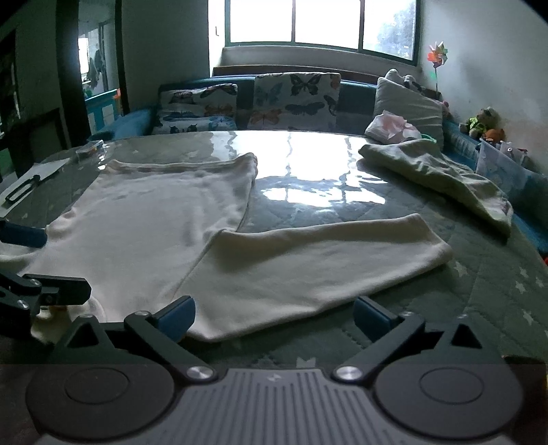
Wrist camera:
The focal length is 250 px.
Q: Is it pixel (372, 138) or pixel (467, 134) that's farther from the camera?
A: pixel (467, 134)
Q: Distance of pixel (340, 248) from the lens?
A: 23.7 centimeters
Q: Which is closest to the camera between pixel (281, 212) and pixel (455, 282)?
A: pixel (455, 282)
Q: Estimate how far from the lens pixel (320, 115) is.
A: 155.4 centimeters
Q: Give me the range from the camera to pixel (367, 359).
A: 6.1 centimeters
